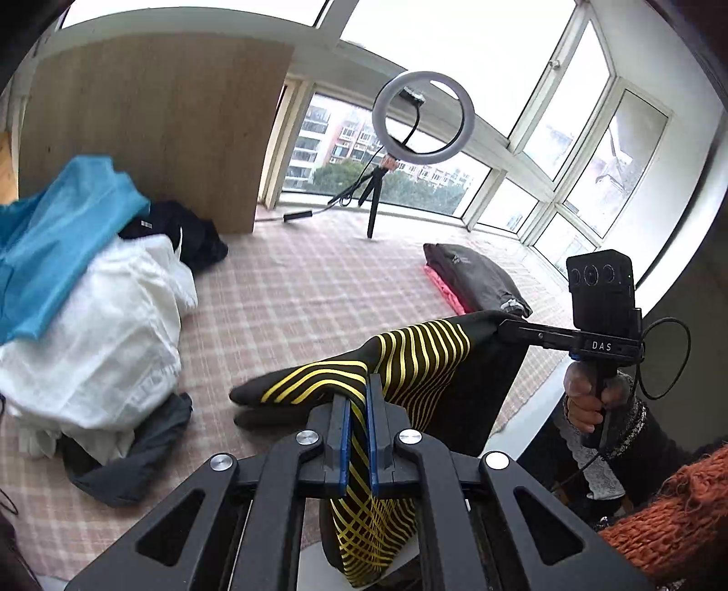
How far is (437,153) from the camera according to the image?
23.19 inches

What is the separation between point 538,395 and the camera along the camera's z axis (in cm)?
52.4

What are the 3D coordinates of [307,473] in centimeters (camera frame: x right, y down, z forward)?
(-1.4, 4.5, 6.5)

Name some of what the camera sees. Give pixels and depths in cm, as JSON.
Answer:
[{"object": "wooden board", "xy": [155, 123], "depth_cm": 29.1}, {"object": "tripod", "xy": [375, 185], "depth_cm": 64.9}]

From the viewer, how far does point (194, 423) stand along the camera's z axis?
0.819 ft

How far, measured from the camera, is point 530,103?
756mm

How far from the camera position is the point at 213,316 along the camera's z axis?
0.360m

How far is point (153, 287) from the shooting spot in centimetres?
22.9

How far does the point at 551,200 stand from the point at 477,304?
1.391 metres

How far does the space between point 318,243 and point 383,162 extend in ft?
0.827

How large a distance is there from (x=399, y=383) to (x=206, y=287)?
374 millimetres

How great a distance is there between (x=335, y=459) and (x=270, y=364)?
0.301 meters

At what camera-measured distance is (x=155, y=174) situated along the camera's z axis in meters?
0.346

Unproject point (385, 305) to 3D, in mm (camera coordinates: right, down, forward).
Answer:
(46, -1, 531)

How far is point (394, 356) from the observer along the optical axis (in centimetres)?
13.1

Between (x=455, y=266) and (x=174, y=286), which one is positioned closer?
(x=174, y=286)

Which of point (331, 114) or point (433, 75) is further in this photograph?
point (331, 114)

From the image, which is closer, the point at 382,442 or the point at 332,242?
the point at 382,442
